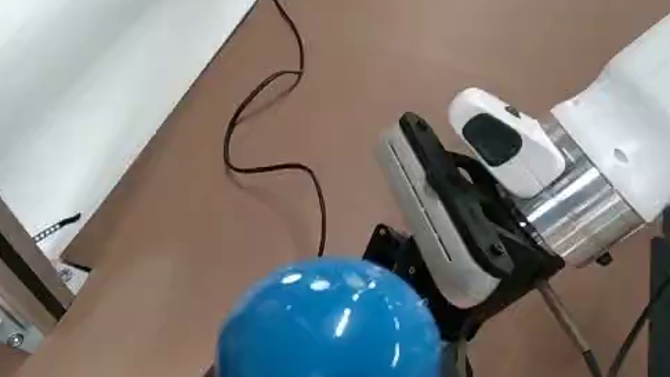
- From the wrist camera view, how far is the blue lampshade @ 328,374 from the fingertips?
- about 5.0 centimetres
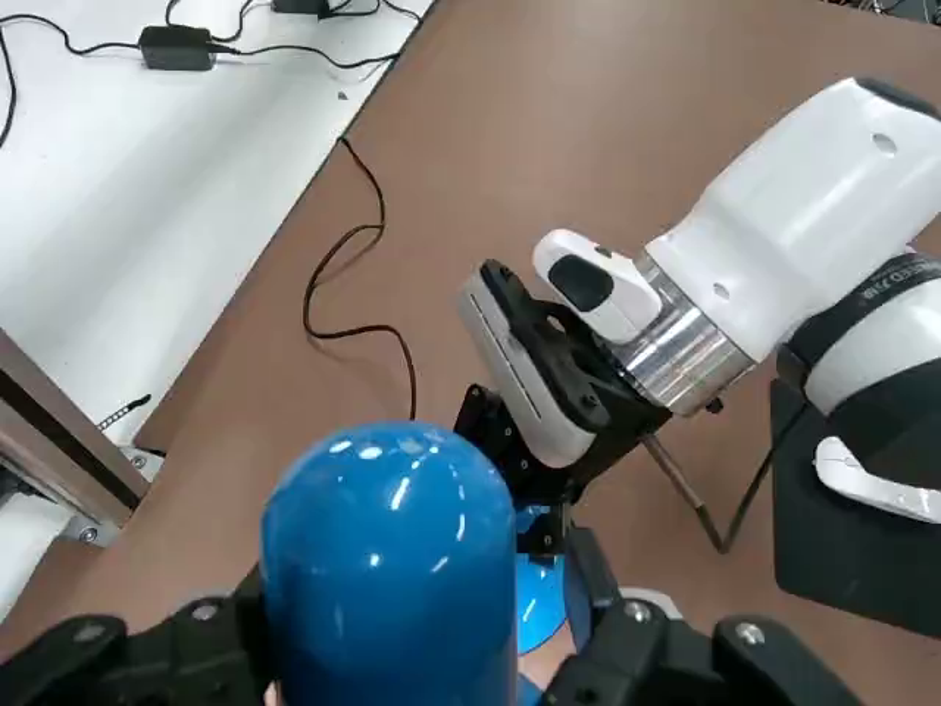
- From the wrist camera view, how far is the lampshade @ 385,546 from the fingertips?
- about 5.4 centimetres
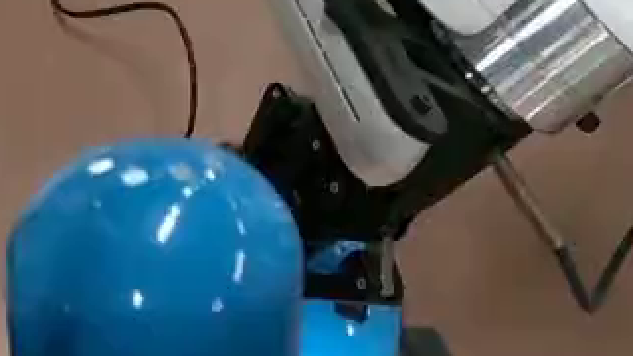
- From the wrist camera view, how far is the shade @ 153,331 from the fingertips?
- about 4.0 centimetres
